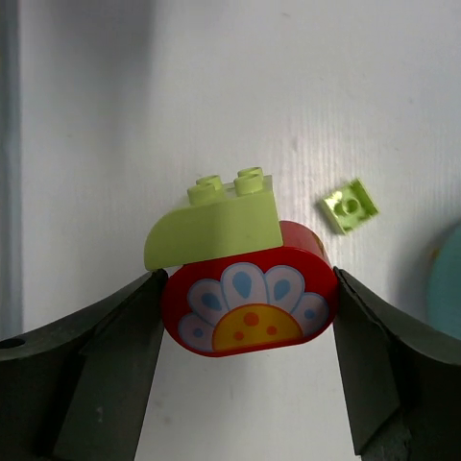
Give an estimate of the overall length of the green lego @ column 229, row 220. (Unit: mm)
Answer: Looks like 41 mm.
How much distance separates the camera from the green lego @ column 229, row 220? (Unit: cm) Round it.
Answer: I'd estimate 12 cm.
